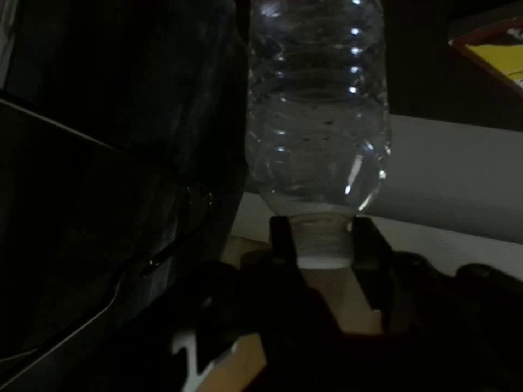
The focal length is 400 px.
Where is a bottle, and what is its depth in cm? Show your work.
Location: (318, 119)
Endpoints: (246, 133), (389, 133)
Span in the image = 389 - 246 = 143 px
True span ≈ 5.8 cm
Depth = focal length * true span / span in the image = 400 * 5.8 / 143 = 16.2 cm
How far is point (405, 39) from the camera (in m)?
0.42
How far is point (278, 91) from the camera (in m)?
0.16
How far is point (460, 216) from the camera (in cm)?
85.4
